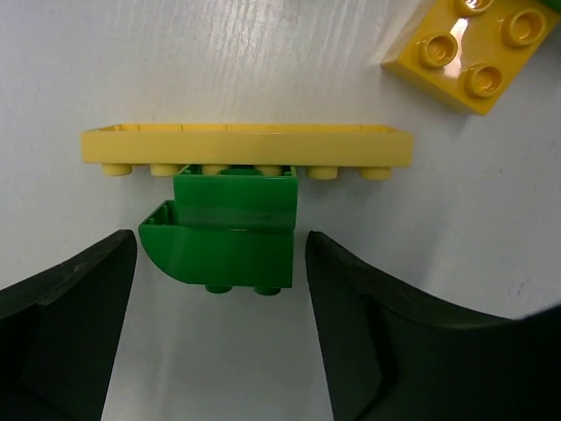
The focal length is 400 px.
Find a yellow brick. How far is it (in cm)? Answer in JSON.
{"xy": [482, 30], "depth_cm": 11.1}
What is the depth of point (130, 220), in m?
0.155
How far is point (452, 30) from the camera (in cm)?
11.1
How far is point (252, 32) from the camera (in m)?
0.134
